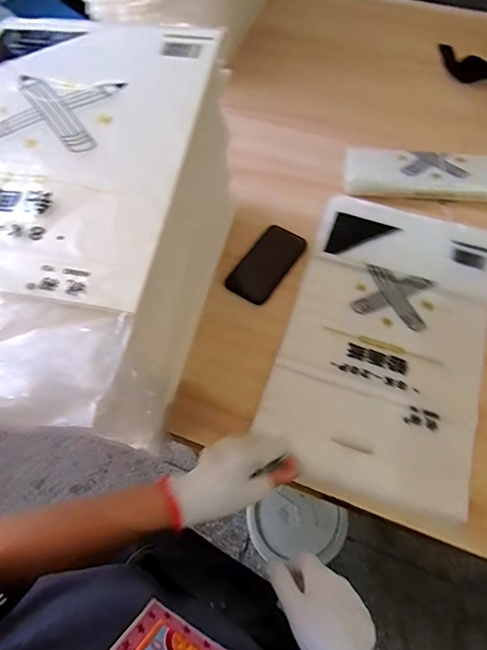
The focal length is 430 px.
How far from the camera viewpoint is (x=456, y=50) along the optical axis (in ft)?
3.022

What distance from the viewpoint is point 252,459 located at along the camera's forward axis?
45.0cm

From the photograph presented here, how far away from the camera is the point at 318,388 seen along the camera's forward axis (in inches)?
23.85

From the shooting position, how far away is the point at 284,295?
26.72 inches

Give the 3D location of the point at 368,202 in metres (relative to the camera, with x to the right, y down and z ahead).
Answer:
(0.220, -0.215, 0.747)

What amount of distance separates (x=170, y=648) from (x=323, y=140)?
936 mm

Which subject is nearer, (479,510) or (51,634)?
(51,634)

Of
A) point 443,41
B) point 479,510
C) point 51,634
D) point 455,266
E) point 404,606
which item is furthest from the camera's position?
point 404,606

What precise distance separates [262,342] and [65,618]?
16.86 inches

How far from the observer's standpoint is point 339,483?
1.794 feet

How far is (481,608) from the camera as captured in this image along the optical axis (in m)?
1.141

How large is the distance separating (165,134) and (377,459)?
463 millimetres

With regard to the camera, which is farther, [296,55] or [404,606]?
[404,606]

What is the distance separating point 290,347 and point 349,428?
14.1 cm

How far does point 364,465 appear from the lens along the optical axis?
1.832 ft

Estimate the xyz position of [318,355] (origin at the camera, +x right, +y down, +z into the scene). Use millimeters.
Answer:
(110, 44, 628)

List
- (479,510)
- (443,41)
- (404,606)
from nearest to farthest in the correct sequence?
(479,510)
(443,41)
(404,606)

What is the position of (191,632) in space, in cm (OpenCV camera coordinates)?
(-3.6, 21.6, 30.1)

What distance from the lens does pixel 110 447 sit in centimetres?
134.3

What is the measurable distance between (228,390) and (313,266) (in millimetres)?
248

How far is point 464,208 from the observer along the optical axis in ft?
2.434

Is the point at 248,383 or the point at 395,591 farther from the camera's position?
the point at 395,591

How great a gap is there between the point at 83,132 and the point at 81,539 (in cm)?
38.3
